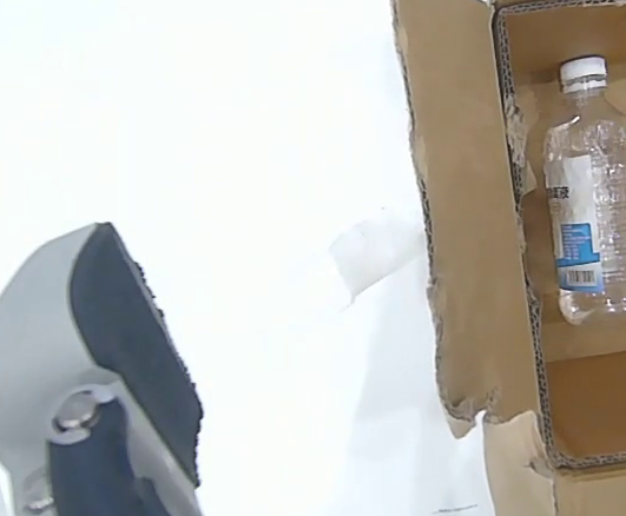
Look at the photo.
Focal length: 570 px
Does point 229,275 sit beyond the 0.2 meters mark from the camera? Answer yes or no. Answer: Yes.
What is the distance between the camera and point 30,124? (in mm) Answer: 464 millimeters.
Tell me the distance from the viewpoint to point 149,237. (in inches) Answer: 18.0 inches.
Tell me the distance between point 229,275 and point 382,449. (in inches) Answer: 7.2 inches.
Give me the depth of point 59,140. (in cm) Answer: 46.1 centimeters.
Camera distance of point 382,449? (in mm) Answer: 447 millimeters.
